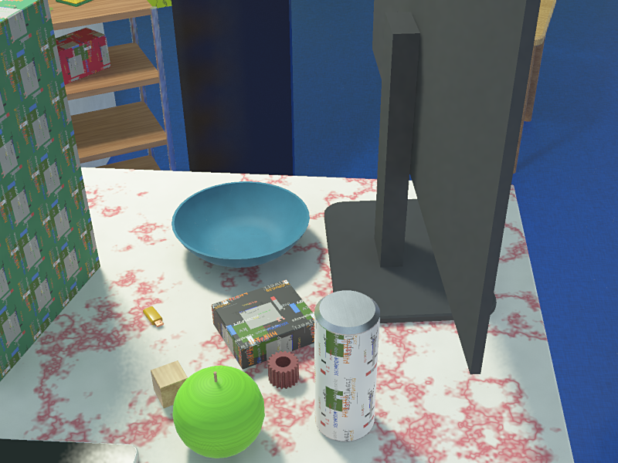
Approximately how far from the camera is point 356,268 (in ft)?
2.93

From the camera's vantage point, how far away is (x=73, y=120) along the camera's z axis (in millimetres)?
1918

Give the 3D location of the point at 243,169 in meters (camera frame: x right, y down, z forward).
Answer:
(-0.185, -0.176, 2.298)

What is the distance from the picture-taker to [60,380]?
773 mm

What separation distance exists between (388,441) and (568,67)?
2.88 m

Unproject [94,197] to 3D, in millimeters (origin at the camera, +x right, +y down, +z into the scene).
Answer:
(-274, -43, 1034)

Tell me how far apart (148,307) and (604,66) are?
2.89m

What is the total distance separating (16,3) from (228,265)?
1.104ft

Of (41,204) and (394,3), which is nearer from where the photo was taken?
(41,204)

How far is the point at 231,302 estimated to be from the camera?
82.2 centimetres

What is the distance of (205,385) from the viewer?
26.32 inches

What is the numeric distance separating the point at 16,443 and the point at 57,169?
0.26 meters

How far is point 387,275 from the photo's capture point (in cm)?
88.4

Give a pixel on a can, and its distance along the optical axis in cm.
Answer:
[345, 364], 65.0 cm

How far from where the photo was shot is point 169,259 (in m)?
0.93

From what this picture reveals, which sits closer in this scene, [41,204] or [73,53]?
[41,204]

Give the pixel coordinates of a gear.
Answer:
(283, 370)

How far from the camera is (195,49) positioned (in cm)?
209.9

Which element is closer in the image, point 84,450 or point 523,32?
point 523,32
